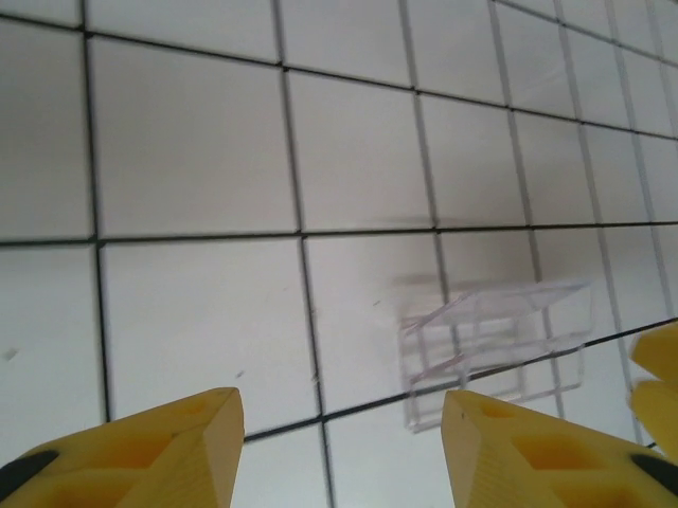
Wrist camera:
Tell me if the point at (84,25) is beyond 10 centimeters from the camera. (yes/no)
yes

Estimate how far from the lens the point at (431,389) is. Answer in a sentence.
It's about 26.0 centimeters away.

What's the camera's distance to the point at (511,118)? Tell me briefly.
About 34.1 centimeters from the camera.

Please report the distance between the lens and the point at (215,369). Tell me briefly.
20.1 centimeters, roughly.

